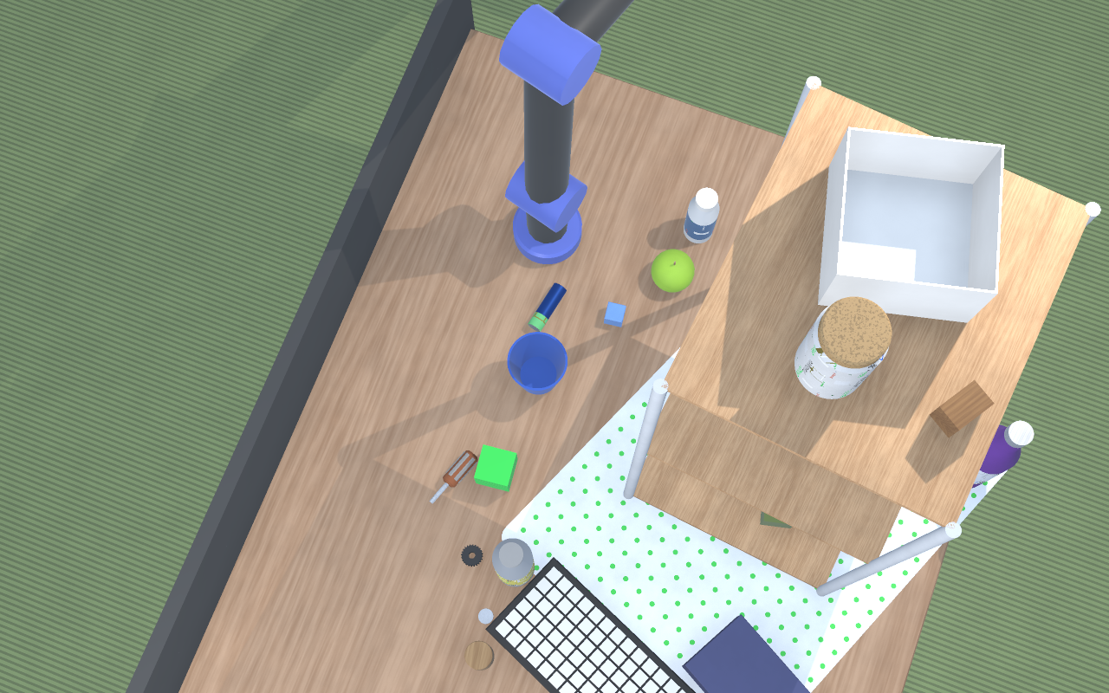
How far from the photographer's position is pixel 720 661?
5.647 ft

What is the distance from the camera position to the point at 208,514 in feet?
5.488

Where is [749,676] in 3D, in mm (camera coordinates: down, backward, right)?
(419, -1716, 247)

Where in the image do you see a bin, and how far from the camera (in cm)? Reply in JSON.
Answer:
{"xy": [913, 223], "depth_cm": 125.7}

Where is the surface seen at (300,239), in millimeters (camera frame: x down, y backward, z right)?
(-205, -2588, -486)

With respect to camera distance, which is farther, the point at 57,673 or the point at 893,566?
the point at 57,673

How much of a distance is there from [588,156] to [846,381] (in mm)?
887

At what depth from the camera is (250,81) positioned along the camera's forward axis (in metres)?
2.674

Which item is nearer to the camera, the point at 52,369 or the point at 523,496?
the point at 523,496

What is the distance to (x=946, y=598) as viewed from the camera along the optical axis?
2404 millimetres

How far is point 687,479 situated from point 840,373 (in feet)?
2.356

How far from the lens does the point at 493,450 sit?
5.897 ft

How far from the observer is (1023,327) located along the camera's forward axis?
1.234m

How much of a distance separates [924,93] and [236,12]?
1379mm

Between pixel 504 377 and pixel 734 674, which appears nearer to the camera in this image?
pixel 734 674

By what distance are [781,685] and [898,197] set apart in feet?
2.380

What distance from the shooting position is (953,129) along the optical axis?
2.638m

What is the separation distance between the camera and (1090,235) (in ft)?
8.464

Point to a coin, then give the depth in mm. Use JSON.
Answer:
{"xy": [485, 616], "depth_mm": 1784}
